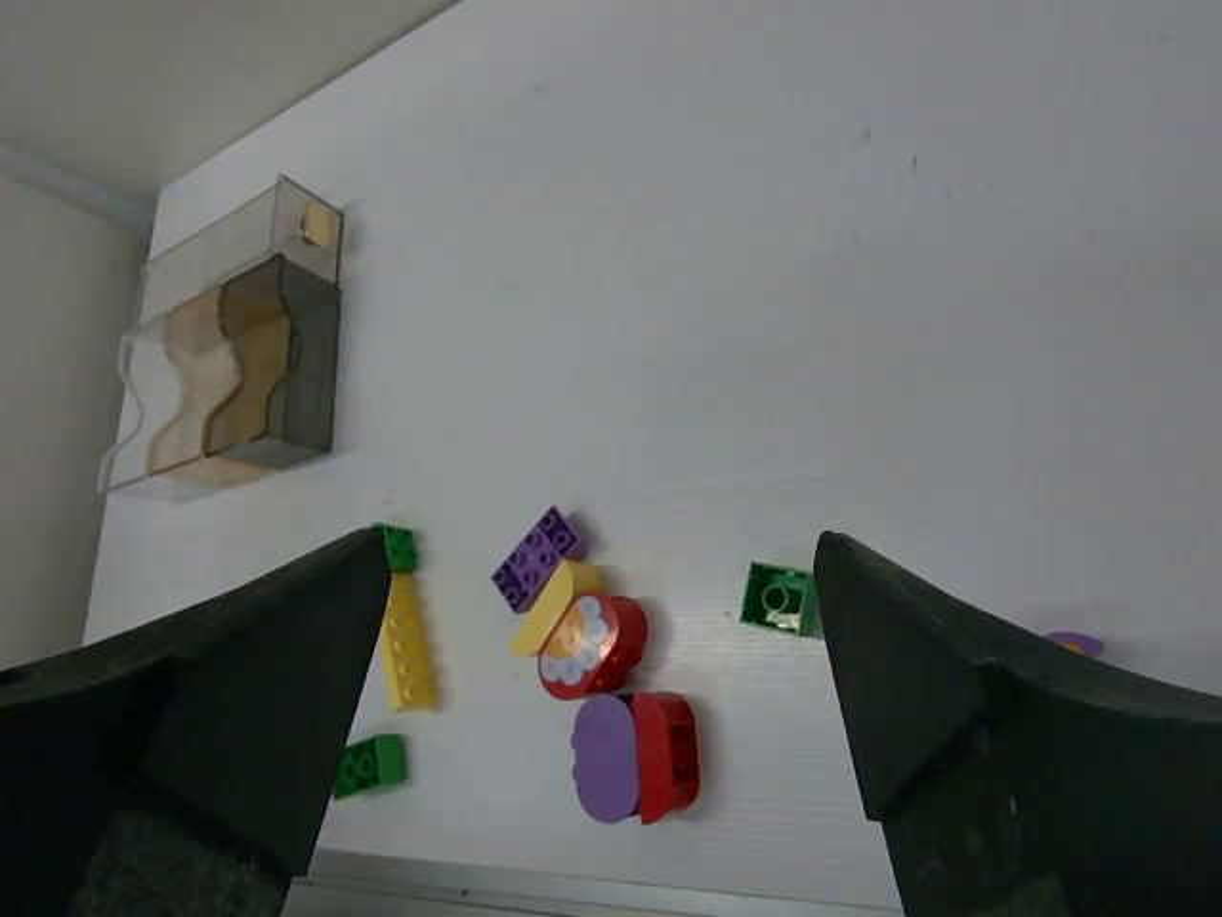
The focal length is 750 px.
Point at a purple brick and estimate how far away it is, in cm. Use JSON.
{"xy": [554, 543], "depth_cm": 45.2}
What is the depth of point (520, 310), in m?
0.537
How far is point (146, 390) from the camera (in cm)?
75.9
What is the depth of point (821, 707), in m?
0.368
